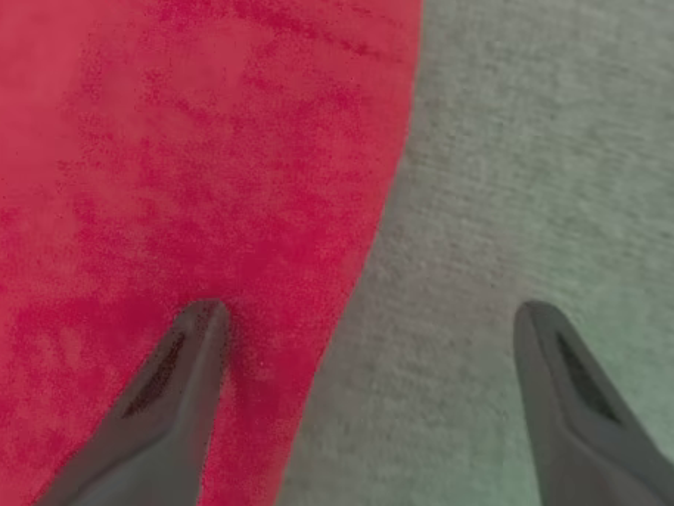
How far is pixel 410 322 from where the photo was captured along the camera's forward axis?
115mm

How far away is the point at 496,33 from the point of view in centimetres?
11.4

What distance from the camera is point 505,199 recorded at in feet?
0.378

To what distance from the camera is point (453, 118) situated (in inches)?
4.50

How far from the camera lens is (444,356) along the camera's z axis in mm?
115

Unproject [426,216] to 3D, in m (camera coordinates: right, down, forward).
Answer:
(0.014, -0.006, 0.115)

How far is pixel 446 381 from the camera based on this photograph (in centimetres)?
11.5

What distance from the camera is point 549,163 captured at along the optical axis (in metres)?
0.115

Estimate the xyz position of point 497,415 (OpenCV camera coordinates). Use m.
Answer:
(0.025, 0.025, 0.115)

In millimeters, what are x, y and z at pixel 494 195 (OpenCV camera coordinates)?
(25, -9, 115)

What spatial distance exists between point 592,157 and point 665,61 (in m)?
0.020

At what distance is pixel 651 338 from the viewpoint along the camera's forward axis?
0.379 ft

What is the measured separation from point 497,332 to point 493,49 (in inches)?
1.77

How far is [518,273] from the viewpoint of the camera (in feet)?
0.379
